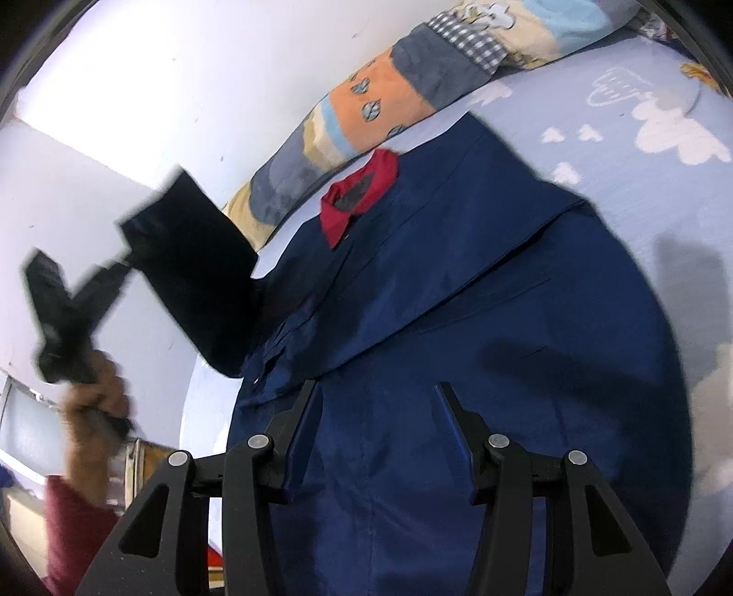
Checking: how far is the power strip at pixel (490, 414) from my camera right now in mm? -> Power strip not visible
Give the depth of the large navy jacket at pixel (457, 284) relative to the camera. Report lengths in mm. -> 221 mm
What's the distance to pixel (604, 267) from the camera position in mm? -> 145 mm
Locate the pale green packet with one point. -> Not in this picture
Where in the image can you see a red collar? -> (358, 193)
